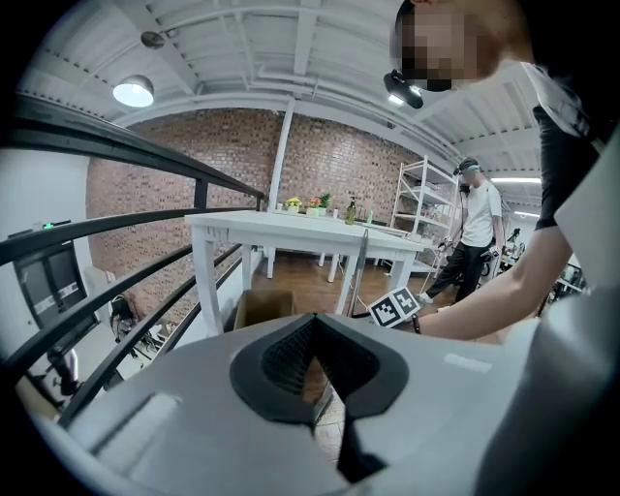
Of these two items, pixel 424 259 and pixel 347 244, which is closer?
pixel 347 244

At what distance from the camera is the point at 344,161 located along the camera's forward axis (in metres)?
2.115

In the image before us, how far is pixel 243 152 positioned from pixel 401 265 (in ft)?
7.923

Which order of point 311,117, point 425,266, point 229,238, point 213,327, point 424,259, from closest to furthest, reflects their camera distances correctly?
point 229,238
point 213,327
point 311,117
point 425,266
point 424,259

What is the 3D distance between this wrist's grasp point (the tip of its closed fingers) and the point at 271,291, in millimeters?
817

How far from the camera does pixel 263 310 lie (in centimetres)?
86.7

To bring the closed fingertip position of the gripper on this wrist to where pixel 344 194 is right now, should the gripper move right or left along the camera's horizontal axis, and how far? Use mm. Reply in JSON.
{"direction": "right", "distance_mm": 512}

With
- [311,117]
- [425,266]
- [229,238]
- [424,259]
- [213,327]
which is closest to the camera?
[229,238]

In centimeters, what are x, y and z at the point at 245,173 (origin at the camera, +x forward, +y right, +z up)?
(195.0, -98.7, 106.6)

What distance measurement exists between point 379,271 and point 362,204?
1.141m

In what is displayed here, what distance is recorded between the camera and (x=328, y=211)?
228.4 centimetres

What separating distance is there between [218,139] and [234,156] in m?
0.418

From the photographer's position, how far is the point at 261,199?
2022 mm

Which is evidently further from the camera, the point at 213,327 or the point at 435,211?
the point at 435,211

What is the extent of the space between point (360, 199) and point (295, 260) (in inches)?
57.30

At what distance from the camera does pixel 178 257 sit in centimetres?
48.1

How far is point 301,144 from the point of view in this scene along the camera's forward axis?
1.962m

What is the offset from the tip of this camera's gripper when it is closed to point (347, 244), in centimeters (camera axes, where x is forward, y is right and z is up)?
(31.6, 9.7, 5.6)

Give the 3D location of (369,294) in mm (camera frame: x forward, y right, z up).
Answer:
(1524, 640, -553)

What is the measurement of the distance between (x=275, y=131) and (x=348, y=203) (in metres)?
1.608

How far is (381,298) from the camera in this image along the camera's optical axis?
11.78 inches

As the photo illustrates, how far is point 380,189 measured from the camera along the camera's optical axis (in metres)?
2.313

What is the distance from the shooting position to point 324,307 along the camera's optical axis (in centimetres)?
122.5

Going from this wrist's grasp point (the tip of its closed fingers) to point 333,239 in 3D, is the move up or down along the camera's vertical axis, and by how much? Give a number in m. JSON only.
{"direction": "up", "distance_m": 0.069}

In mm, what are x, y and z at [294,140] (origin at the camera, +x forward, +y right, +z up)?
(1932, -255, 1577)

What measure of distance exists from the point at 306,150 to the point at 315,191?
644 millimetres
